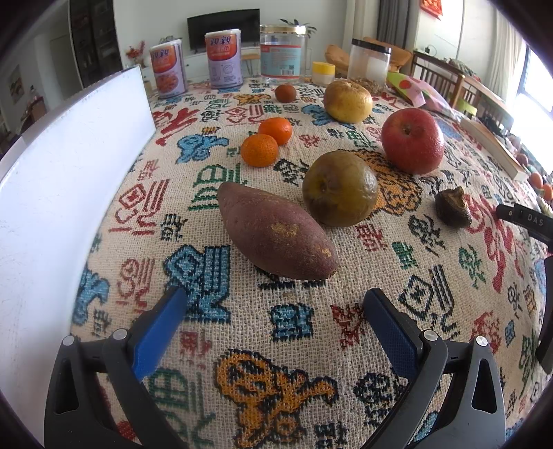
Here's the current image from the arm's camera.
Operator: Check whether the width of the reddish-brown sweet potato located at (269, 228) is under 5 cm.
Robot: yes
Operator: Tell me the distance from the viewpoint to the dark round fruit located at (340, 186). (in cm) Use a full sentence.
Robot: The estimated depth of the dark round fruit located at (340, 186) from the camera is 11.3 cm.
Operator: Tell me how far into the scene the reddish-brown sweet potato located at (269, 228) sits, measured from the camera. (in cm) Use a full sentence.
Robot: The distance between the lens and the reddish-brown sweet potato located at (269, 228) is 9.7 cm.
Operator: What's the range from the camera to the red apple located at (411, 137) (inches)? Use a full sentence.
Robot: The red apple located at (411, 137) sits 5.8 in from the camera.
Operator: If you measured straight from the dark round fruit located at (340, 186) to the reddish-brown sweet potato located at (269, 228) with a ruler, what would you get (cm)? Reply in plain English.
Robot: Straight-line distance, the dark round fruit located at (340, 186) to the reddish-brown sweet potato located at (269, 228): 4.8 cm.
